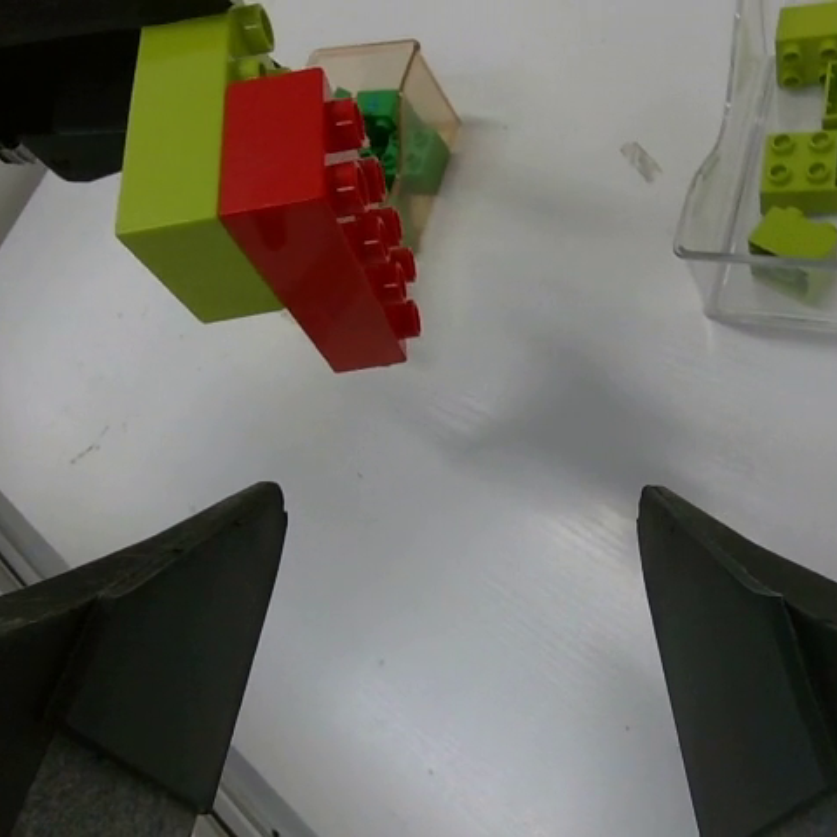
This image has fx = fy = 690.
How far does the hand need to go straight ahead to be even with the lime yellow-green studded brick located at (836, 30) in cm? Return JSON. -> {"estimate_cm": 25.3}
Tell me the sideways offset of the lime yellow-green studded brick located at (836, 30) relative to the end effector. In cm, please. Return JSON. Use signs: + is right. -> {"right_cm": 16.5}
